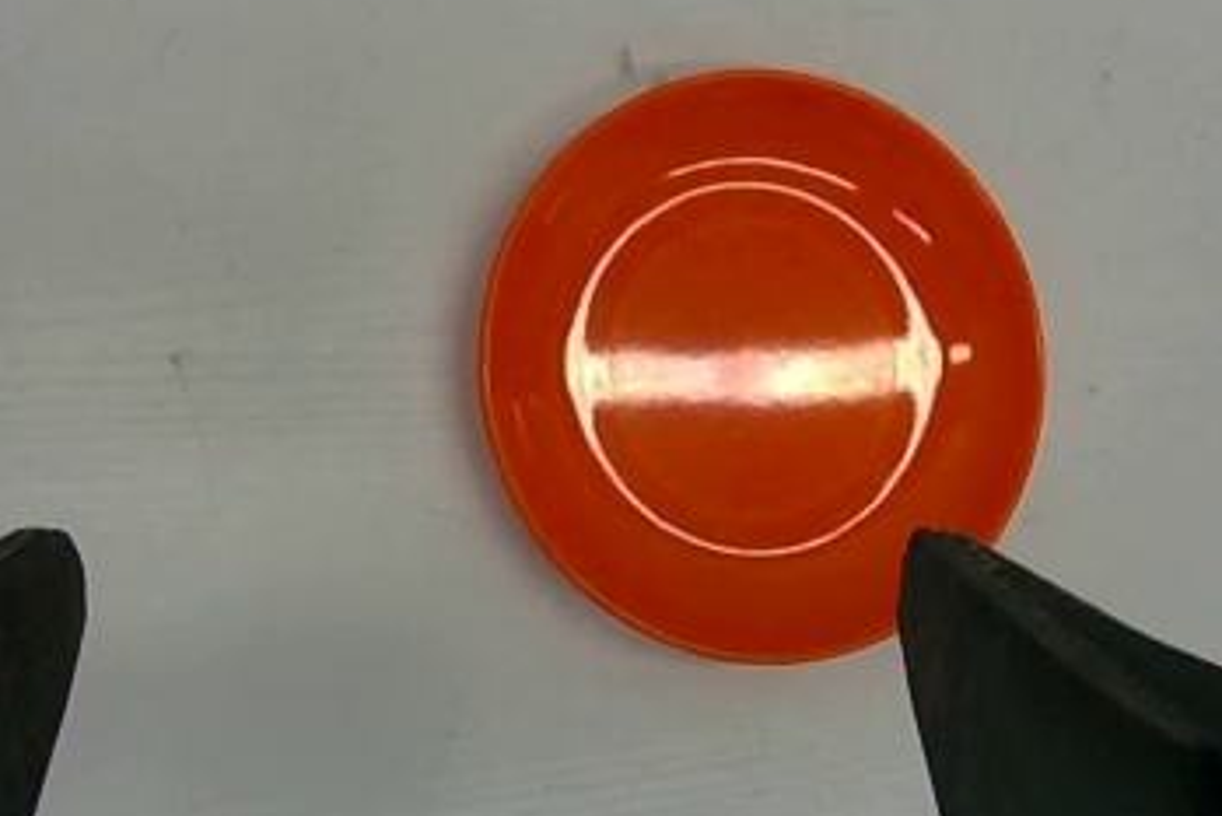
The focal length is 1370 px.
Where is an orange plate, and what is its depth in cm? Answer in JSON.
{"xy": [765, 330], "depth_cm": 35.4}
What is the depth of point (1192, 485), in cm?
38.3
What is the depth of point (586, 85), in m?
0.356
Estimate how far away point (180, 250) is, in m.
0.334
